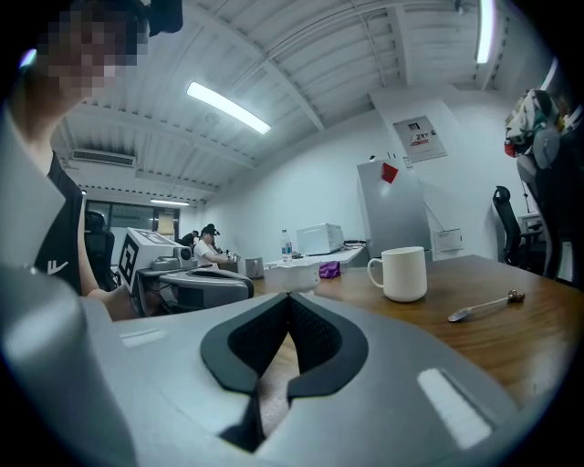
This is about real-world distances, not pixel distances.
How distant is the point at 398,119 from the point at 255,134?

2.31 meters

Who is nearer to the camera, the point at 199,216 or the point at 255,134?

the point at 255,134

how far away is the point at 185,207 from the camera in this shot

4.45 meters

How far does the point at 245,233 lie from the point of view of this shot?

3.15 meters

